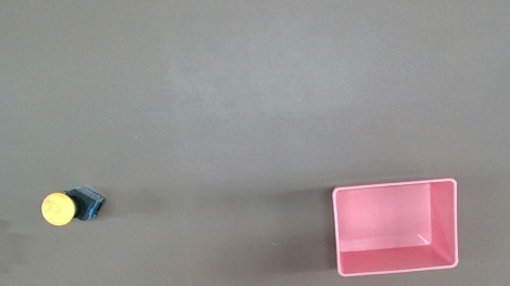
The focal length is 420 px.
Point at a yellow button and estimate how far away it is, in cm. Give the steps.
Pixel: (58, 206)
Edges: (41, 209), (75, 209)
Size in pixels = 75 - 41 = 34 px
Actual size ≈ 4.1 cm
Distance from the camera = focal length * actual size / size in pixels = 420 * 4.1 / 34 = 50.6 cm
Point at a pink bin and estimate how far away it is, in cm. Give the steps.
Pixel: (393, 228)
Edges: (336, 232), (456, 222)
Size in pixels = sqrt((456 - 336)^2 + (232 - 222)^2) = 120 px
Actual size ≈ 15.2 cm
Distance from the camera = focal length * actual size / size in pixels = 420 * 15.2 / 120 = 53.2 cm
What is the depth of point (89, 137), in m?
0.55
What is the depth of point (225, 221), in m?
0.57
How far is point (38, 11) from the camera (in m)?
0.53
